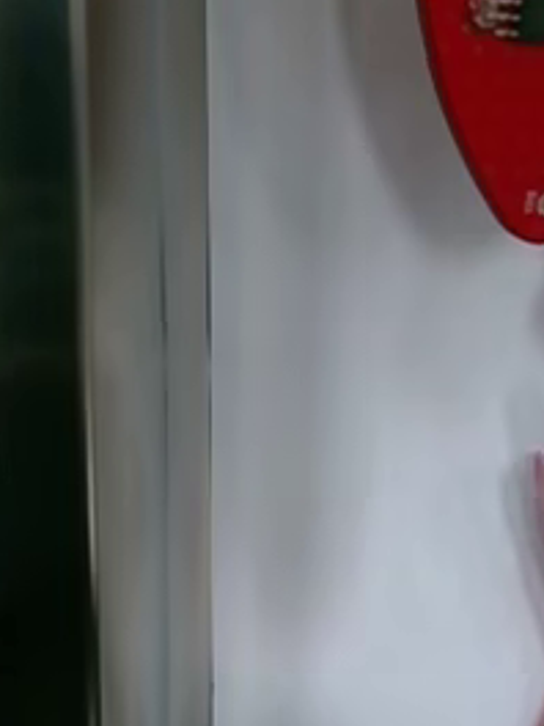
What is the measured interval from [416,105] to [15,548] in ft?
0.18

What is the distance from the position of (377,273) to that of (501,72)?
25 millimetres

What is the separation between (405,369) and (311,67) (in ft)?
0.11

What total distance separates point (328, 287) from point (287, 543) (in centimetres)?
2.9

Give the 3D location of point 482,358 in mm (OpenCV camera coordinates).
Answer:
(21, -1, 116)

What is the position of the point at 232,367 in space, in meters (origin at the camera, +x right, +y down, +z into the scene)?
(-0.004, 0.000, 0.114)

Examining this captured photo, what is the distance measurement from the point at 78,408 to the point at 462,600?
6.0 cm

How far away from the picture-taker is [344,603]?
12.5cm

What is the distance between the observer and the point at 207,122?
10.6 cm

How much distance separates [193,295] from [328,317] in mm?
15

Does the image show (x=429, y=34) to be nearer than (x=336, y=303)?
Yes

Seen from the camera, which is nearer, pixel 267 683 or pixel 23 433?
pixel 23 433

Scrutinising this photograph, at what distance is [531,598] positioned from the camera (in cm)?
12.6

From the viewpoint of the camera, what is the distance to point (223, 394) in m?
0.12

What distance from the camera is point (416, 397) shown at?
0.383 ft

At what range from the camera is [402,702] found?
0.426 ft

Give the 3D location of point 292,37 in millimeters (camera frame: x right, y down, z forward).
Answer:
(2, -31, 103)

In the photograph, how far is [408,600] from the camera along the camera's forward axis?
125mm

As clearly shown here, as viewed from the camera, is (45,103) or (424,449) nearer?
(45,103)

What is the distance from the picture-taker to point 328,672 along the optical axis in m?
0.13

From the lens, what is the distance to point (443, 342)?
0.12m
